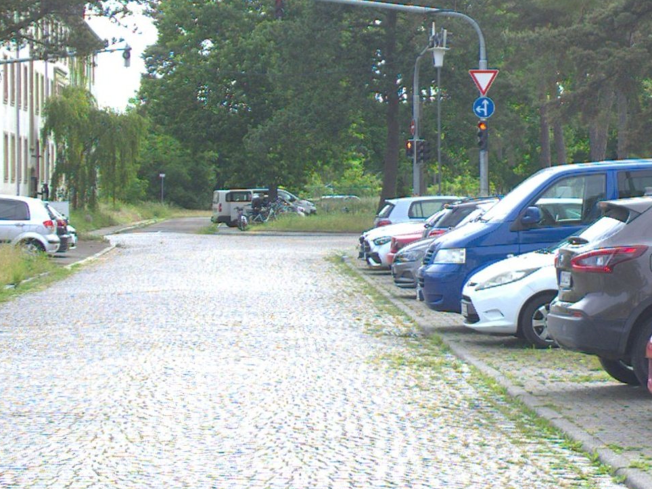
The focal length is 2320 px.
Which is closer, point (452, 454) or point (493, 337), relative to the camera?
point (452, 454)

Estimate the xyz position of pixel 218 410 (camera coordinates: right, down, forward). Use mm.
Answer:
(-744, 1145, 16092)

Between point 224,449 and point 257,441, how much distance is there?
18.0 inches

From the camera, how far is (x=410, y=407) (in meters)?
16.8

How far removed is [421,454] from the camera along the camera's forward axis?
13.8 m

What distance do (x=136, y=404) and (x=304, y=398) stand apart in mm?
1283

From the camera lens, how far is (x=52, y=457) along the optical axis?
526 inches

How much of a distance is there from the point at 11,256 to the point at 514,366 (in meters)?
20.3

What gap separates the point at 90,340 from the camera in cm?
2377

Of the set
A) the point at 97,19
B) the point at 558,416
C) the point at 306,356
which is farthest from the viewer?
the point at 97,19

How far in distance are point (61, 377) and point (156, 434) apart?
463cm

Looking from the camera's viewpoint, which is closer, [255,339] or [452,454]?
[452,454]

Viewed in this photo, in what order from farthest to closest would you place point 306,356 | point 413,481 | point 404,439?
point 306,356, point 404,439, point 413,481

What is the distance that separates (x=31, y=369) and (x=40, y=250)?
88.3ft

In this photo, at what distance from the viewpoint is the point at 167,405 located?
1645cm

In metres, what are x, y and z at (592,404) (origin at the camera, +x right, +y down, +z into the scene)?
(2.02, 1.20, 17.53)

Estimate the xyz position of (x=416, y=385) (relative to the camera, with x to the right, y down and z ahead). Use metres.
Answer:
(0.74, 1.15, 18.96)

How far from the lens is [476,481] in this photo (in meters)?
12.4

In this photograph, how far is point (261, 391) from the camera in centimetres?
1772

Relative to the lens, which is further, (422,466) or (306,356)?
(306,356)

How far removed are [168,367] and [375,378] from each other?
1.85 metres

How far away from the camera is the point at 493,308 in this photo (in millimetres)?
24139

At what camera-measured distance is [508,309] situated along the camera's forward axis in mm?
24089
